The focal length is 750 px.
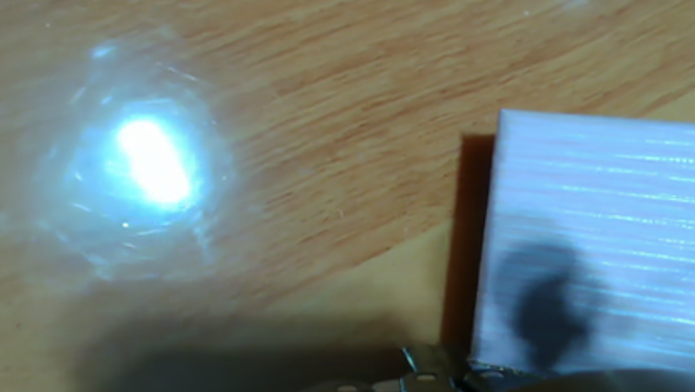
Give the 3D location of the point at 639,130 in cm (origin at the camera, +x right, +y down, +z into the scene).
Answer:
(7.2, -1.6, 19.2)

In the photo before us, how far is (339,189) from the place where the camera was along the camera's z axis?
23.4cm

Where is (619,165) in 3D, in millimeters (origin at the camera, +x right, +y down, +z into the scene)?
(68, -7, 193)

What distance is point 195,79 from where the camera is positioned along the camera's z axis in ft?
0.734

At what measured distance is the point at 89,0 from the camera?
0.711ft

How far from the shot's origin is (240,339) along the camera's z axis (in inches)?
8.75

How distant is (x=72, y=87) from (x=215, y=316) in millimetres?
78

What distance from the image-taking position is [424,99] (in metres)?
0.244

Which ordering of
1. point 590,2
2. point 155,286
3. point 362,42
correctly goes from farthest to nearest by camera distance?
point 590,2 > point 362,42 > point 155,286

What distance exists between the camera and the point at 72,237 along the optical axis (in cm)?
21.1

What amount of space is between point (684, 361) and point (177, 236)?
5.42 inches

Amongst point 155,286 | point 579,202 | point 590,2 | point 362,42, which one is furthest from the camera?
point 590,2

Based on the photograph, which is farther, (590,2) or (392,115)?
(590,2)

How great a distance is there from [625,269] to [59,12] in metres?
0.170

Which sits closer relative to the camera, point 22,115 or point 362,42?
point 22,115

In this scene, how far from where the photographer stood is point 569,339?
195mm

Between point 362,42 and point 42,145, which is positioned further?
point 362,42

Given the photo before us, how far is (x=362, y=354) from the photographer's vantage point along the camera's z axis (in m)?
0.232

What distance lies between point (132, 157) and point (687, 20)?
0.196 meters

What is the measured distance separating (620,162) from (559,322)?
0.043 metres

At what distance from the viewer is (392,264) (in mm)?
237

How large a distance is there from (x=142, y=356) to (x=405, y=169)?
3.87 inches

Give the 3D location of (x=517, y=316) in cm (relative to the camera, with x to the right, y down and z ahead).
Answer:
(4.4, 3.1, 19.8)
